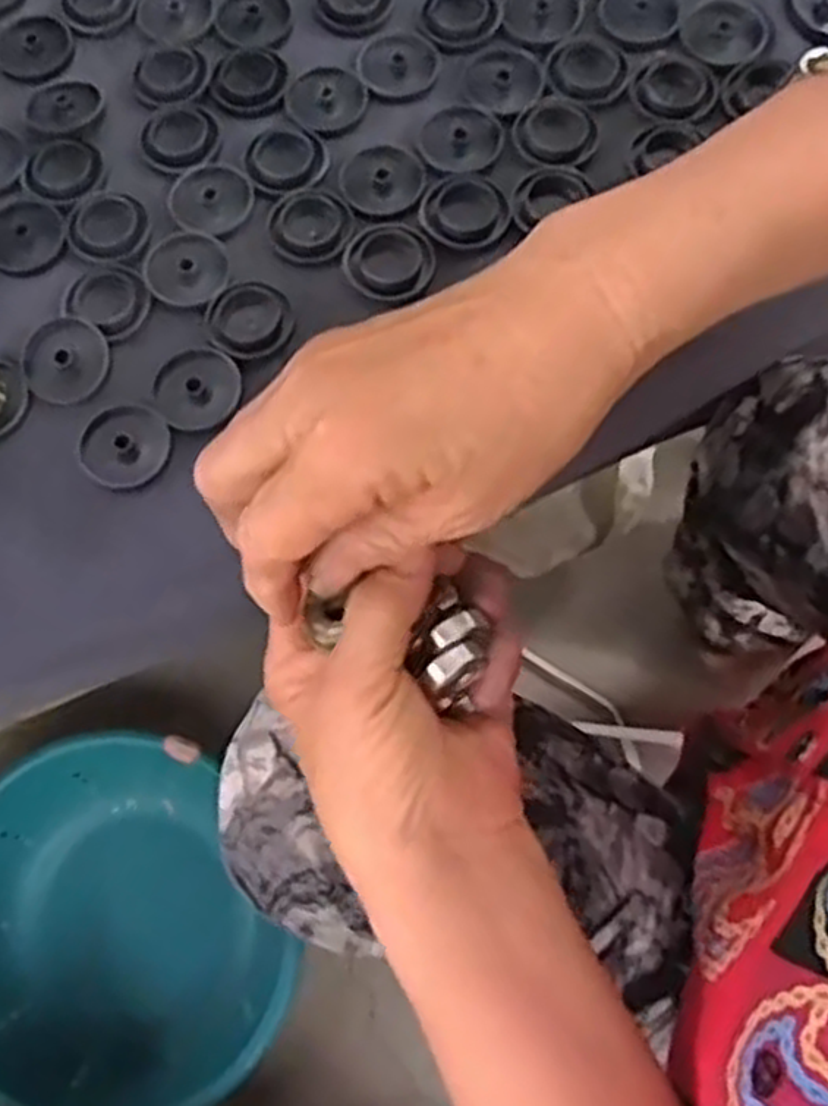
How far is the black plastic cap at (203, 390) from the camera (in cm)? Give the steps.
Edge pixels: (153, 390), (243, 390)
Real span ≈ 3.4 cm
Span in pixels = 243 - 153 = 90 px
Focal length ≈ 1030 px
Depth = focal length × real span / span in pixels = 1030 × 3.4 / 90 = 38.9 cm
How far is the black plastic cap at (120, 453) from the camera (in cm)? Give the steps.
Edge pixels: (78, 447), (172, 447)
Real span ≈ 3.5 cm
Span in pixels = 172 - 78 = 94 px
Depth = focal length × real span / span in pixels = 1030 × 3.5 / 94 = 38.4 cm
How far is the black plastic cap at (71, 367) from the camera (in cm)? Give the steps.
Edge pixels: (22, 361), (110, 361)
Real span ≈ 3.4 cm
Span in pixels = 110 - 22 = 88 px
Depth = focal length × real span / span in pixels = 1030 × 3.4 / 88 = 39.8 cm
